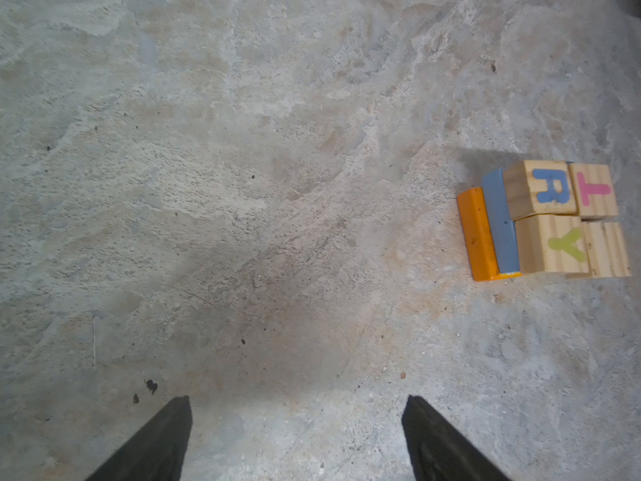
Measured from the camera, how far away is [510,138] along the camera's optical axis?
22.9 cm

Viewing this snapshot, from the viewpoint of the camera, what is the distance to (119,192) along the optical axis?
143mm

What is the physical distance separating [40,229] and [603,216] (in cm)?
31.5

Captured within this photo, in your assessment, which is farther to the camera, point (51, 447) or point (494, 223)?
point (494, 223)

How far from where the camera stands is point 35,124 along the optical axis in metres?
0.14

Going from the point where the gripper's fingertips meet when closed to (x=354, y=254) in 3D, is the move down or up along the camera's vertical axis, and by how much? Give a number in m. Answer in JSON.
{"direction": "up", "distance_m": 0.047}

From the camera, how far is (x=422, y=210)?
0.19m

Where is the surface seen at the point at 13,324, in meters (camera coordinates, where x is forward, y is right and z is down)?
(0.117, -0.151, 0.038)

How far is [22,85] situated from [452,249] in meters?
0.28

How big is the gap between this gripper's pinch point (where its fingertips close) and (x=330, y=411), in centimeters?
7.0

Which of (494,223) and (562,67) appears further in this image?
(562,67)

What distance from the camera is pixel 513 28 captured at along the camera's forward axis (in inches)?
10.05

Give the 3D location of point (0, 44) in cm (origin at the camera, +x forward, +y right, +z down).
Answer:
(14.2, -18.0, -10.3)

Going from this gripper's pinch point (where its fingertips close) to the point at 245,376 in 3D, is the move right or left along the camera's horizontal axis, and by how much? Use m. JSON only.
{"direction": "left", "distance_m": 0.033}

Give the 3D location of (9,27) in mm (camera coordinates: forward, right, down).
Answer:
(145, -177, -114)

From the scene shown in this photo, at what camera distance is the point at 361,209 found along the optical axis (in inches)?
7.14

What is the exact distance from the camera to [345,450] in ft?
0.48

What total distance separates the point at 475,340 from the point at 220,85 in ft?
0.75

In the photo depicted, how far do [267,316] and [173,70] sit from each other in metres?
0.15

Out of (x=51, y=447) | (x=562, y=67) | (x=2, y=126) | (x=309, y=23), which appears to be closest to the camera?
(x=51, y=447)

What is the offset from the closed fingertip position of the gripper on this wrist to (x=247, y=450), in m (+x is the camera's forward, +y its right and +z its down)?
(0.044, -0.030, 0.048)

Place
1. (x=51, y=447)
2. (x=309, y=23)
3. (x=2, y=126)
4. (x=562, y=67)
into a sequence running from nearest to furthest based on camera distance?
(x=51, y=447) < (x=2, y=126) < (x=309, y=23) < (x=562, y=67)

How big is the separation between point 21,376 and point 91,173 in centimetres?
10.1

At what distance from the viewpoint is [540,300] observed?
20.5 cm

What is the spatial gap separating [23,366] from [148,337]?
57mm

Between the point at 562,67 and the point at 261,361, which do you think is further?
the point at 562,67

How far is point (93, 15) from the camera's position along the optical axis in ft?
0.53
